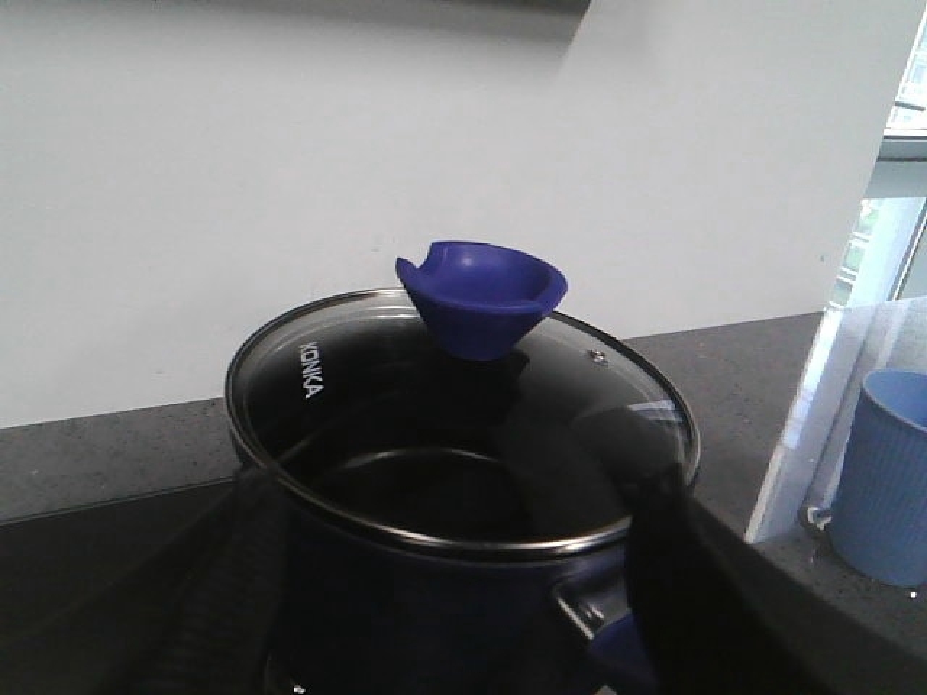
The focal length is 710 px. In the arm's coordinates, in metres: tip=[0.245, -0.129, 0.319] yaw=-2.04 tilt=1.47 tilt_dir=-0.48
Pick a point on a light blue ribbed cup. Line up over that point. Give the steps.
Light blue ribbed cup: at (877, 529)
Where the gripper would land: below the picture
Error right in the picture ≈ 0.258 m
Error up in the picture ≈ 0.221 m
Picture right, in the arm's axes = (cos(yaw), sin(yaw)) = (cos(-2.04), sin(-2.04)) = (-0.452, -0.892)
Picture up, in the arm's axes = (-sin(yaw), cos(yaw)) = (0.892, -0.452)
Move = error right * picture right + error up * picture up = 0.258 * (-0.452, -0.892) + 0.221 * (0.892, -0.452) = (0.081, -0.330) m
Target = tip + move = (0.245, -0.129) + (0.081, -0.330) = (0.326, -0.459) m
Distance to move = sqrt(0.081^2 + (-0.330)^2) = 0.340 m
Lined up already (within 0.02 m)? 0.340 >= 0.02, so no
